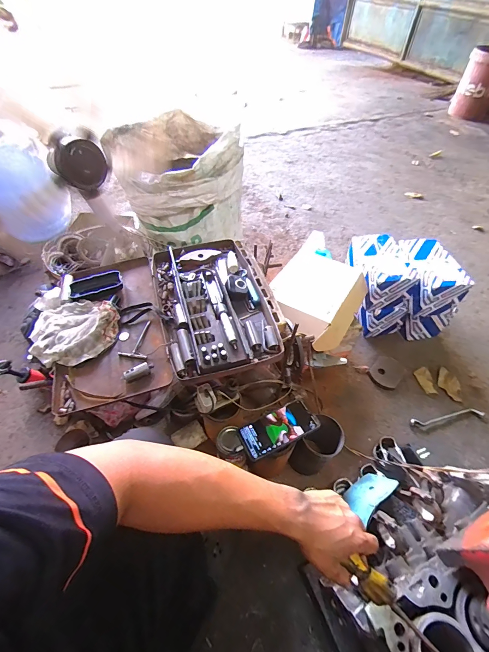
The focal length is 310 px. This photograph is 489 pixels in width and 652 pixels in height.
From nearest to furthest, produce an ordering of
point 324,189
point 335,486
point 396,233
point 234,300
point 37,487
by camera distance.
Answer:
point 37,487, point 234,300, point 335,486, point 396,233, point 324,189

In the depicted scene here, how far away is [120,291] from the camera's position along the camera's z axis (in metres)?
0.692

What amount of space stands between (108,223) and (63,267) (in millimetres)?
242

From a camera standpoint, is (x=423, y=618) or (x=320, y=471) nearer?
(x=423, y=618)

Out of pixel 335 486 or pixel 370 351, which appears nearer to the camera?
pixel 335 486

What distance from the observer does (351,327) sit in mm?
891

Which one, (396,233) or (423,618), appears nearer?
(423,618)

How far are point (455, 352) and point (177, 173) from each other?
1.027m

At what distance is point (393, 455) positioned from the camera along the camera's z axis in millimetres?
788

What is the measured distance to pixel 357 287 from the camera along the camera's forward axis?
0.880 metres

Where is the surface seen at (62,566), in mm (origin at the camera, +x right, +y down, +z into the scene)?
(-130, 172, 222)

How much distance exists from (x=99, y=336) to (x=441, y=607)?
69.1cm

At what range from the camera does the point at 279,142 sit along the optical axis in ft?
6.610

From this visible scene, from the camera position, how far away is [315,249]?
1052 mm

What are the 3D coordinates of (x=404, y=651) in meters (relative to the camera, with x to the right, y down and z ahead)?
(0.209, 0.427, 0.412)

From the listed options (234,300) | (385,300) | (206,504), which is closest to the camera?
(206,504)

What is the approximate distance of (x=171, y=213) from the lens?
0.904 metres

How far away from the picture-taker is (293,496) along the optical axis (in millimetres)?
406

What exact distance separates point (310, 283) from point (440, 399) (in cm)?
51.8

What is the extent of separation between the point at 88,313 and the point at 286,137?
1980 mm

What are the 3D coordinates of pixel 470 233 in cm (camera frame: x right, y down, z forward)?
(105.3, -43.3, 146.4)

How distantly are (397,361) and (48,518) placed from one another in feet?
3.268

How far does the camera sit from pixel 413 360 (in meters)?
1.020
